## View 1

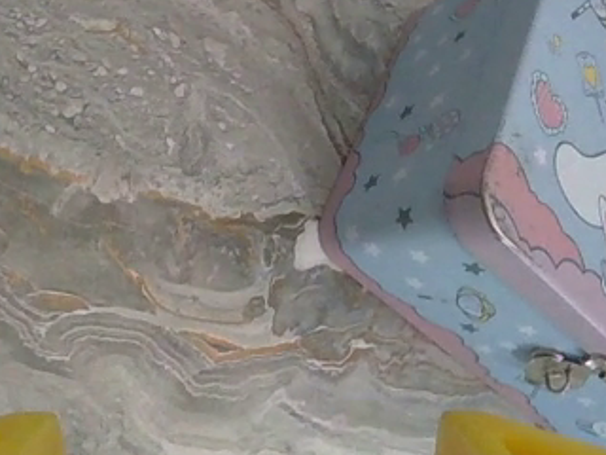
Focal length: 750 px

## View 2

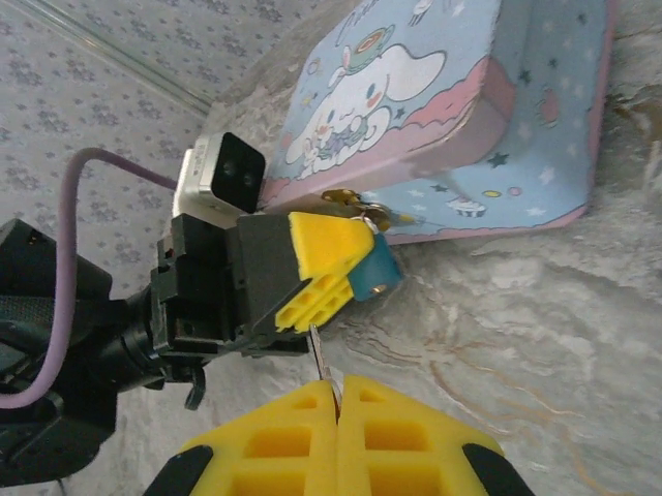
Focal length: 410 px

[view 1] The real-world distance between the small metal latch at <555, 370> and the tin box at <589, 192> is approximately 64 millimeters.
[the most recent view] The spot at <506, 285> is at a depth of 191 millimeters.
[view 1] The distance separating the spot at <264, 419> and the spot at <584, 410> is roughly 126 millimeters.
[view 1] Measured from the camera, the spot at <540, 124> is 223 millimeters away.
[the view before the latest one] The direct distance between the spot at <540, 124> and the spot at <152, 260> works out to 122 millimeters.
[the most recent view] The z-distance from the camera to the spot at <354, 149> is 177 millimeters.
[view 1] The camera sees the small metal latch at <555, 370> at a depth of 259 millimeters.
